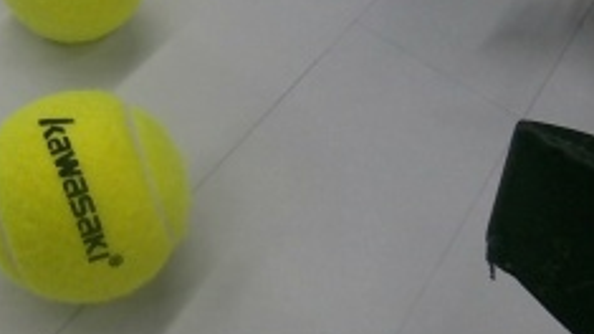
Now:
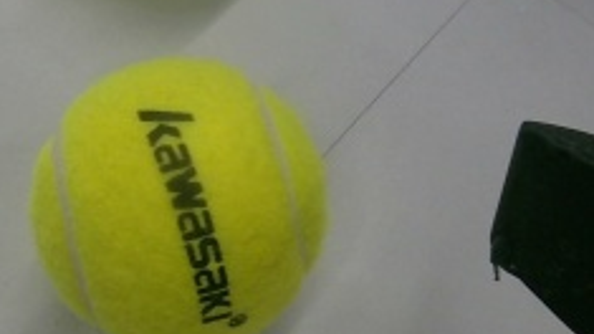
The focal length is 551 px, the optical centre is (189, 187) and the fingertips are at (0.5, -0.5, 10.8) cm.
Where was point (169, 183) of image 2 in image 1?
[56, 161]
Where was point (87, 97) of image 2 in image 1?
[8, 118]
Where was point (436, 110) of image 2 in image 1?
[303, 132]
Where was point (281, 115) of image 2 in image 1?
[143, 122]
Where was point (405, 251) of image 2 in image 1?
[278, 237]
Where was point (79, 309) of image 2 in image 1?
[6, 267]
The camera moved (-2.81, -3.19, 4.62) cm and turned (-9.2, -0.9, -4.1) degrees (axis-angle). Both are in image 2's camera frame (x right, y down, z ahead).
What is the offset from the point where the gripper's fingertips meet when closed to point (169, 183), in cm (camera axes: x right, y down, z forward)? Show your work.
Same point in image 1: (56, 161)
Lens distortion: small
Corrected for the turn = (56, 161) rotated by (9.2, 0.9, 4.1) degrees = (68, 62)
Parallax in y = 62 - 183 = -121 px
Pixels from centre = 62 - 187 = -125 px
Depth = (focal length * move down - pixels from centre * move ahead) / parallax = (551 * (-3.19) - (-125) * 4.62) / (-121) = (-1757.69 - (-577.5)) / (-121) = -1180.19 / (-121) = 9.8 cm
Right of the camera = (x - centre x) * depth / focal length = (169 - 189) * 9.8 / 551 = -0.4 cm
Down from the camera = (y - centre y) * depth / focal length = (183 - 187) * 9.8 / 551 = -0.1 cm
Offset = (right, down, depth) - fingertips = (-0.4, -0.1, 9.8) - (0.5, -0.5, 10.8) = (-0.9, 0.4, -1.0) cm
Would closing now pinch that exact spot? yes
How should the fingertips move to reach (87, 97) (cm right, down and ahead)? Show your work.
Same point in image 1: (8, 118)
Lens distortion: small
Corrected for the turn = (8, 118) rotated by (9.2, 0.9, 4.1) degrees = (20, 13)
Parallax in y = 13 - 97 = -84 px
Pixels from centre = 13 - 187 = -174 px
Depth = (focal length * move down - pixels from centre * move ahead) / parallax = (551 * (-3.19) - (-174) * 4.62) / (-84) = (-1757.69 - (-803.88)) / (-84) = -953.81 / (-84) = 11.4 cm
Right of the camera = (x - centre x) * depth / focal length = (87 - 189) * 11.4 / 551 = -2.1 cm
Down from the camera = (y - centre y) * depth / focal length = (97 - 187) * 11.4 / 551 = -1.9 cm
Offset = (right, down, depth) - fingertips = (-2.1, -1.9, 11.4) - (0.5, -0.5, 10.8) = (-2.6, -1.4, 0.6) cm
Would closing now pinch that exact spot? maybe
